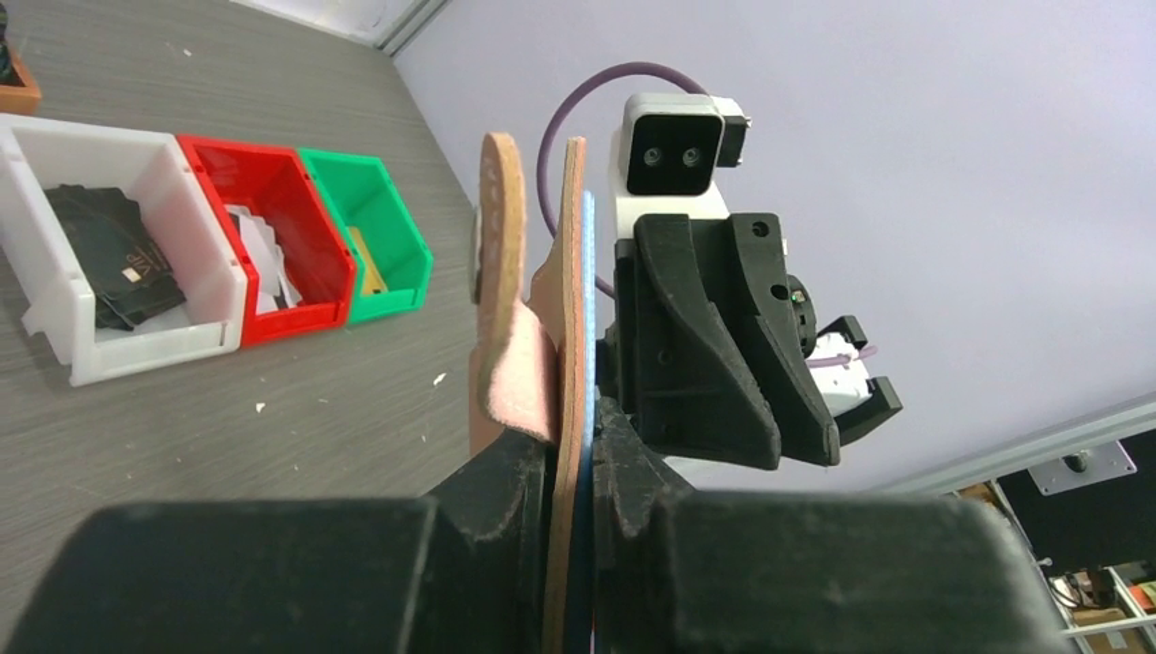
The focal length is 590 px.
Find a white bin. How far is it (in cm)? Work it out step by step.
Location: (57, 153)
Edges: (93, 125), (147, 370)
Apparent size = sqrt((147 - 93)**2 + (370 - 125)**2) = 251 px
Real size ~ 18.6 cm
Distance = focal length * real size / apparent size = 590 * 18.6 / 251 = 43.7 cm
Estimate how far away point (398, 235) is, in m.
0.697
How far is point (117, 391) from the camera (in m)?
0.436
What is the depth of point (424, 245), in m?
0.693
